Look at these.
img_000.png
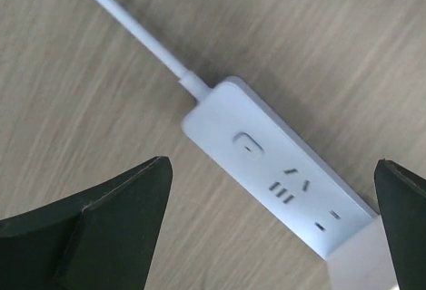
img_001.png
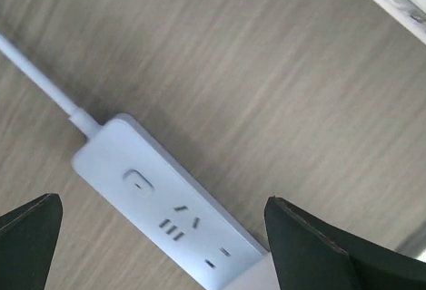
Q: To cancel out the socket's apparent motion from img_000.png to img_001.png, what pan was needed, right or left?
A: Left.
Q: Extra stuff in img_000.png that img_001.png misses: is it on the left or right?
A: Left.
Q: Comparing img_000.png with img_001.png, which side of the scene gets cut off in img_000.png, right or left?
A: Right.
